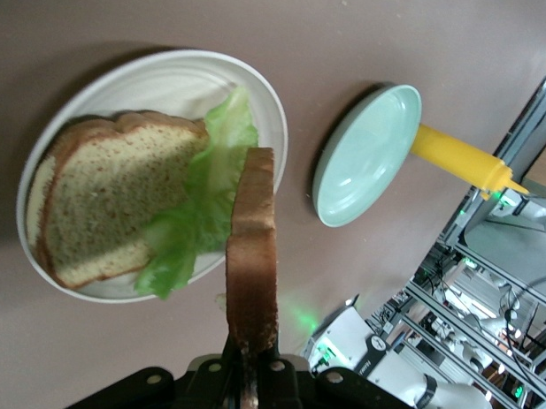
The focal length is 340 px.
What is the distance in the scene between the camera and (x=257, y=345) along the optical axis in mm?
126

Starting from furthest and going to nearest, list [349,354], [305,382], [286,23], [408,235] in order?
[408,235] → [349,354] → [286,23] → [305,382]

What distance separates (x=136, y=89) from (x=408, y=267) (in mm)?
1246

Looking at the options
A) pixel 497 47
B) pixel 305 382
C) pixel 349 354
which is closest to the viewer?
pixel 305 382

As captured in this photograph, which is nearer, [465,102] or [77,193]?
[77,193]

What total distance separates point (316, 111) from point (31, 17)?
9.56 inches

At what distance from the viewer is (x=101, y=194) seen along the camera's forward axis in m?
0.197

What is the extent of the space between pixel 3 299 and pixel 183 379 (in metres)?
0.182

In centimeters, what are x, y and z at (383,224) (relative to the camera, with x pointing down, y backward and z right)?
(4.3, -72.6, 23.5)

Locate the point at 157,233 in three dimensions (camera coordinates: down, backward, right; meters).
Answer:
(0.020, -0.236, -0.080)

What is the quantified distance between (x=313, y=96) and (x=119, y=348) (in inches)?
12.33

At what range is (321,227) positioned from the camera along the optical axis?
51.3 centimetres

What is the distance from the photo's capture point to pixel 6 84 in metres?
0.166

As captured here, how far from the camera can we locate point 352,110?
1.234 feet

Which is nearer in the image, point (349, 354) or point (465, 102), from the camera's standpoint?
point (465, 102)

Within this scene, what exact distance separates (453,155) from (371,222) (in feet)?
0.695

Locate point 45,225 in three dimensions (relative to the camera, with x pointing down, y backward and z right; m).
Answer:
(0.011, -0.182, -0.121)

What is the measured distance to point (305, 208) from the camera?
0.445 m

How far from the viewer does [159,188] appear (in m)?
0.223

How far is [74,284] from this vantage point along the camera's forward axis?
210 millimetres

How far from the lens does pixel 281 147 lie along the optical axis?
30.2 centimetres

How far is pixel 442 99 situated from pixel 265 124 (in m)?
0.407
